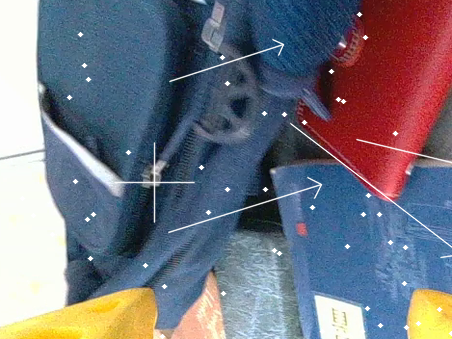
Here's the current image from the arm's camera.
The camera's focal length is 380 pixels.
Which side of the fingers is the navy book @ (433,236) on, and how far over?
right 6.2cm
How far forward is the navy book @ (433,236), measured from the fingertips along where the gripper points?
approximately 5.8cm
